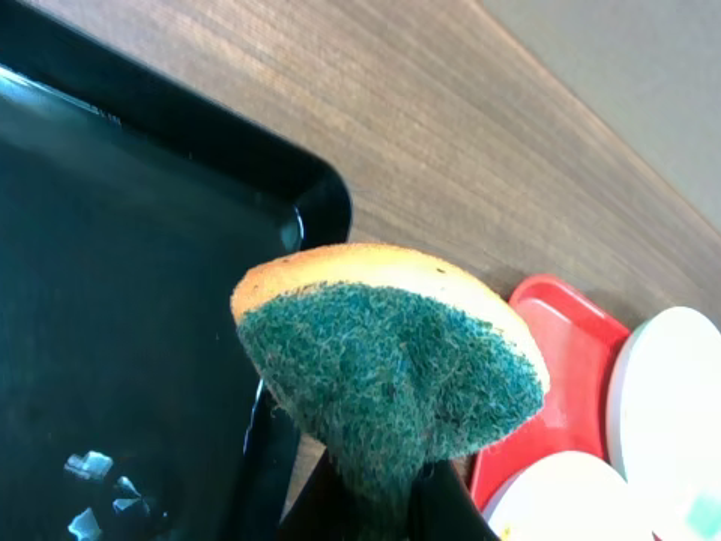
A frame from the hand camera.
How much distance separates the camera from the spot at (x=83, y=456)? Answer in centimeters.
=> 19.2 centimeters
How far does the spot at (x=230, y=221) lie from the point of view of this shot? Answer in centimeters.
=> 24.1 centimeters
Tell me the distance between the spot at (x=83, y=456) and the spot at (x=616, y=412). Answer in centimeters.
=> 32.7 centimeters
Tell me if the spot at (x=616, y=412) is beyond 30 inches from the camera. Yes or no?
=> no
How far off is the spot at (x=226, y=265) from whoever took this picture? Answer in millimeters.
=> 235 millimeters
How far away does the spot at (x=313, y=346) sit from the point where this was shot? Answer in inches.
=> 2.9 inches
